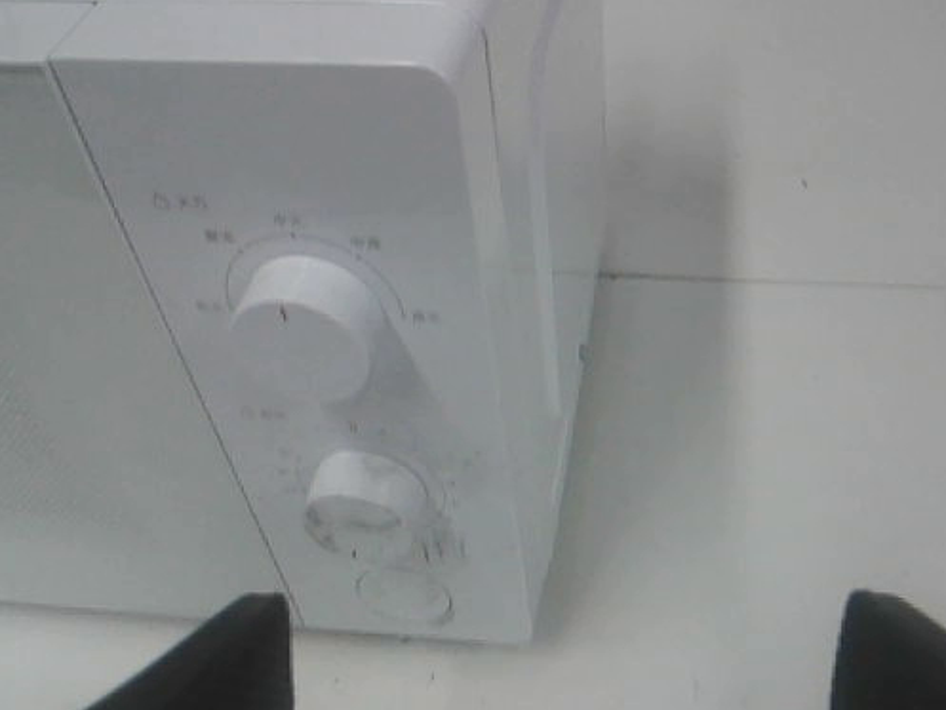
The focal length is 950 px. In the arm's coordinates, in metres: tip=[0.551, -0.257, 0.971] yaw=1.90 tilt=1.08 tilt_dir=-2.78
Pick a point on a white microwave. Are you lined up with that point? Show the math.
White microwave: pixel (278, 240)
Going straight down, the gripper lands: below the image
Error right in the image: about -0.073 m
Error up in the image: about 0.139 m
Image right, in the arm's axes = (cos(yaw), sin(yaw)) = (cos(1.90), sin(1.90)) = (-0.323, 0.946)
Image up, in the arm's axes = (-sin(yaw), cos(yaw)) = (-0.946, -0.323)
Move = error right * image right + error up * image up = -0.073 * (-0.323, 0.946) + 0.139 * (-0.946, -0.323) = (-0.108, -0.114) m
Goal = tip + move = (0.551, -0.257) + (-0.108, -0.114) = (0.443, -0.371) m
Length of the move = sqrt((-0.108)^2 + (-0.114)^2) = 0.157 m
Lined up (within 0.02 m)? 0.157 >= 0.02, so no
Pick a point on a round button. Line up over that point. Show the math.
Round button: pixel (307, 322)
Going straight down, the gripper lands: below the image
Error right in the image: about -0.066 m
Error up in the image: about 0.121 m
Image right, in the arm's axes = (cos(yaw), sin(yaw)) = (cos(1.90), sin(1.90)) = (-0.323, 0.946)
Image up, in the arm's axes = (-sin(yaw), cos(yaw)) = (-0.946, -0.323)
Move = error right * image right + error up * image up = -0.066 * (-0.323, 0.946) + 0.121 * (-0.946, -0.323) = (-0.093, -0.102) m
Goal = tip + move = (0.551, -0.257) + (-0.093, -0.102) = (0.458, -0.359) m
Length of the move = sqrt((-0.093)^2 + (-0.102)^2) = 0.138 m
Already lined up (within 0.02 m)? 0.138 >= 0.02, so no
